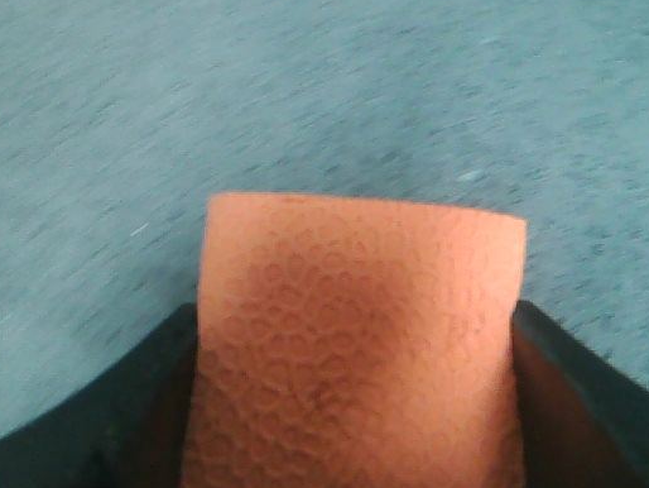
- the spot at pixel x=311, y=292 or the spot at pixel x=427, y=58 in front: spot at pixel x=311, y=292
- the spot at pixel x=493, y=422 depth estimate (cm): 10.3
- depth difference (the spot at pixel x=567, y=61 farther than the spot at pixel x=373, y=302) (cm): 13.6
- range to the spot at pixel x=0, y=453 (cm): 7.2
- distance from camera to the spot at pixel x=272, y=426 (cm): 10.2
